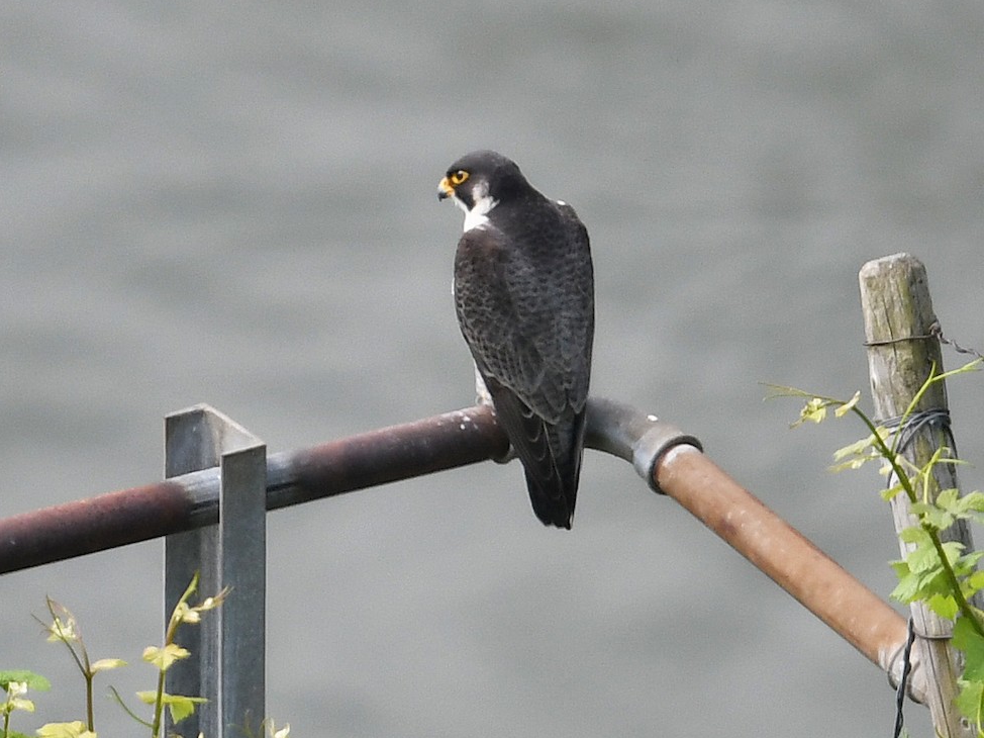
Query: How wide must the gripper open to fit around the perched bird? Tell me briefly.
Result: I'd estimate 0.15 m.
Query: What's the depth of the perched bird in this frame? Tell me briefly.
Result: Close to 3.00 m.
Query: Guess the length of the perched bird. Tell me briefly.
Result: 0.44 m.
